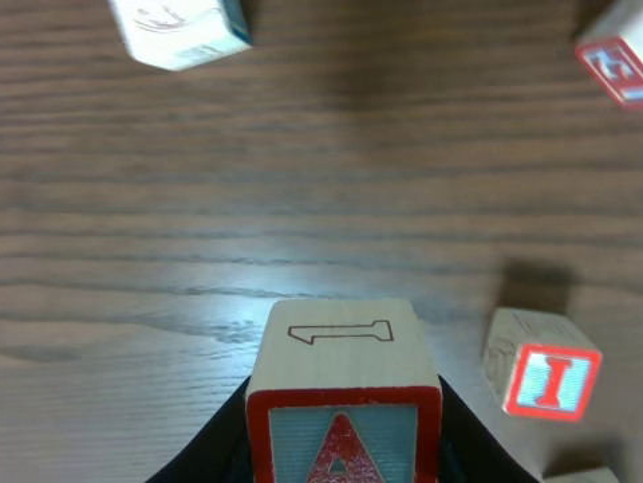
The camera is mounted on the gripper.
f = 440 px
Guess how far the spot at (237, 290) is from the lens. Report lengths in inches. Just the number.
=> 7.2
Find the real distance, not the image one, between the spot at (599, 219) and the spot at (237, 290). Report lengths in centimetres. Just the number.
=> 14.8
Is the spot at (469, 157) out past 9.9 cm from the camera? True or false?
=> True.
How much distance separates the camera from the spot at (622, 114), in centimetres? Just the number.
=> 15.4
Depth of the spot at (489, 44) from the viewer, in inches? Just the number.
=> 5.9
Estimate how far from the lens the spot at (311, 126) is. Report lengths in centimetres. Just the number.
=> 16.3
